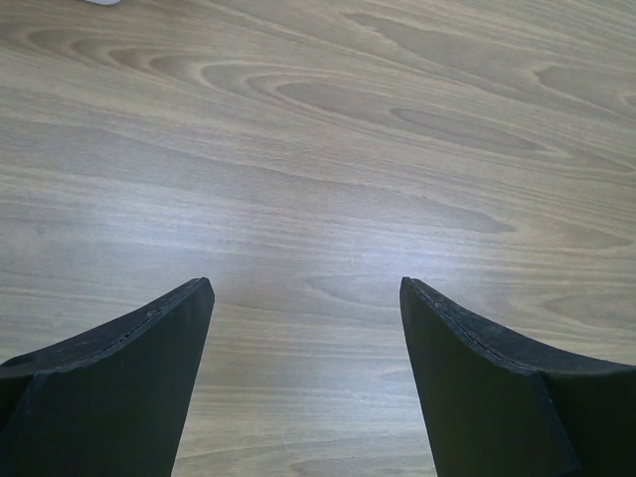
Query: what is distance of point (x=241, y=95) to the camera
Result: 29.0 centimetres.
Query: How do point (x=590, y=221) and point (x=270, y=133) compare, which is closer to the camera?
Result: Point (x=270, y=133).
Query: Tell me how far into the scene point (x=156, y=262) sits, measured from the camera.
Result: 26.6 centimetres.
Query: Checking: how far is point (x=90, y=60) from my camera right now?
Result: 26.6 centimetres.
